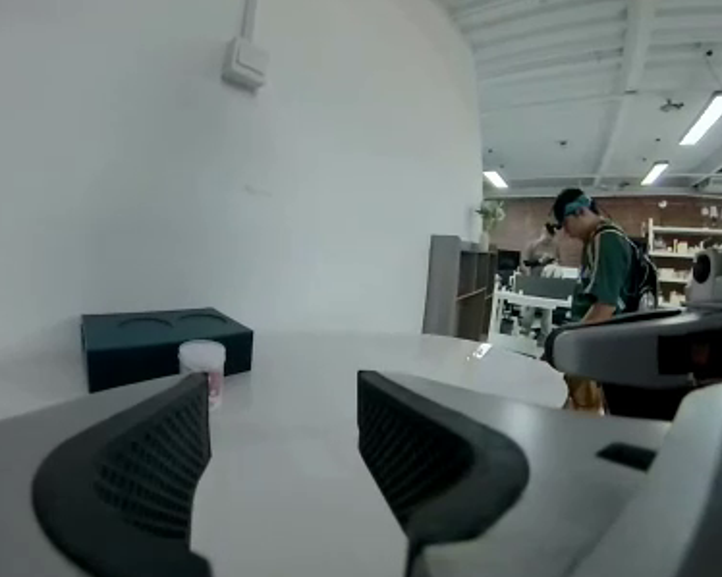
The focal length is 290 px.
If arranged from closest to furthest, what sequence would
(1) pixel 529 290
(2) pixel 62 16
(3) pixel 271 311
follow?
(2) pixel 62 16 < (3) pixel 271 311 < (1) pixel 529 290

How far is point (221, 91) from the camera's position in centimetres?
44.3

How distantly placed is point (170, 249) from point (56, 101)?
0.316 metres

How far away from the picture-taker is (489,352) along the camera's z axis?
71.4 cm

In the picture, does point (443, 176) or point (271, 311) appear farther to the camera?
point (443, 176)

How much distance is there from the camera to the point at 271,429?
0.326m

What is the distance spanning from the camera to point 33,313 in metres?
0.266

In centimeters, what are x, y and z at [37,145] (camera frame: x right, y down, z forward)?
(-45.4, -18.8, 22.0)

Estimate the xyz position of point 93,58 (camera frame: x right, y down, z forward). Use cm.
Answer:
(-40.9, -35.6, 24.2)

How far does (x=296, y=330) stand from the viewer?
711 mm

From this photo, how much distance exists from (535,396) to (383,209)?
2.308ft

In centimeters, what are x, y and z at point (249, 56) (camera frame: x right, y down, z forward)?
(-20.2, -45.9, 43.3)

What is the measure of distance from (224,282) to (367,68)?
32.97 inches

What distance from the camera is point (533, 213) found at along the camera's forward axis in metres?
4.992

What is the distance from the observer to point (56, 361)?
29.5 cm

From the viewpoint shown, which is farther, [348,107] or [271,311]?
[348,107]

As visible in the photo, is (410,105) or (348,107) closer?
(348,107)

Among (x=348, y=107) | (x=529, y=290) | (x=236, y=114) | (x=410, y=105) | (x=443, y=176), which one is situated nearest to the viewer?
(x=236, y=114)

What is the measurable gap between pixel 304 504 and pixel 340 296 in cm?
64.5

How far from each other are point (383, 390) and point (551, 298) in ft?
13.657

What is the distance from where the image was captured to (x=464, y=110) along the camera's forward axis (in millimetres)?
1684

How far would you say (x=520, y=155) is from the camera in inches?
166.49

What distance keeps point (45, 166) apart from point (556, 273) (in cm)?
467.9
